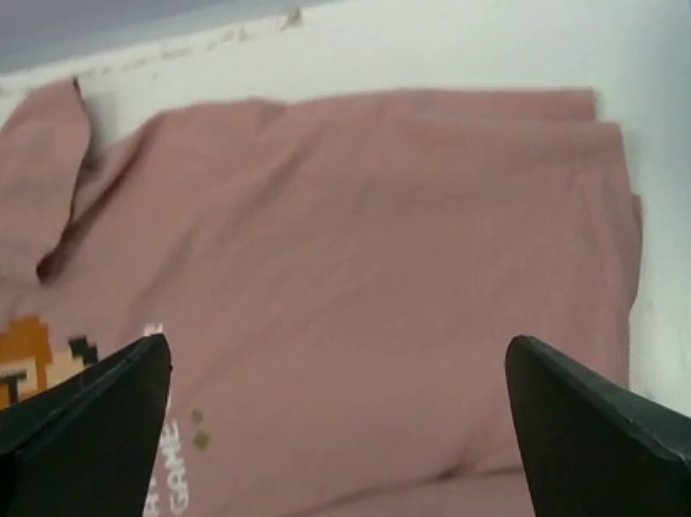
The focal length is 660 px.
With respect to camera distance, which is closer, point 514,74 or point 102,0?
point 514,74

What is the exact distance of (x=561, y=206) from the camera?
0.363m

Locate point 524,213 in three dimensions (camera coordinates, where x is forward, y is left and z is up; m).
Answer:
(0.370, -0.100, 0.025)

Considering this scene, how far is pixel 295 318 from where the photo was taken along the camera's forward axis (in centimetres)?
39.0

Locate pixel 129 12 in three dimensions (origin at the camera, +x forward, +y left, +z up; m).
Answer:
(0.467, 0.153, 0.174)

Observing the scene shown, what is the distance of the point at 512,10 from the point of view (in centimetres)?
40.0

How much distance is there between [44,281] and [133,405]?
356mm

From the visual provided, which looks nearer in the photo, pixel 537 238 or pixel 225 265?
pixel 537 238

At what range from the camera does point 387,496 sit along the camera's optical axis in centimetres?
35.3

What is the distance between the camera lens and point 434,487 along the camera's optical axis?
0.348 m

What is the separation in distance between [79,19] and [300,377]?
0.998ft

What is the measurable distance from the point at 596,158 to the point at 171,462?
0.299m

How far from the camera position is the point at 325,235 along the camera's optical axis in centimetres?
39.6

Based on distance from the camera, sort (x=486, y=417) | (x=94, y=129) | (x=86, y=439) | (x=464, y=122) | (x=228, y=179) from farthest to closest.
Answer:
1. (x=94, y=129)
2. (x=228, y=179)
3. (x=464, y=122)
4. (x=486, y=417)
5. (x=86, y=439)

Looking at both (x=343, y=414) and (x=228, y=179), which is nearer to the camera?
(x=343, y=414)

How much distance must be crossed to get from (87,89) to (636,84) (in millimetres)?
361

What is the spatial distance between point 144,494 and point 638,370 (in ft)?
0.930

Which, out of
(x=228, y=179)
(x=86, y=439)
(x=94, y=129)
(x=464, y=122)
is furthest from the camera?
(x=94, y=129)

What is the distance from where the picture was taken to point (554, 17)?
393 mm

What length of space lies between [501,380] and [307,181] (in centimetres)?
16.4

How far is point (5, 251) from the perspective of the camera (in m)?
0.420

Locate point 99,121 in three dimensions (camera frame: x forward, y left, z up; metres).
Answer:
(0.459, 0.172, 0.095)

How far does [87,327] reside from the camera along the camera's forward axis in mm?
423
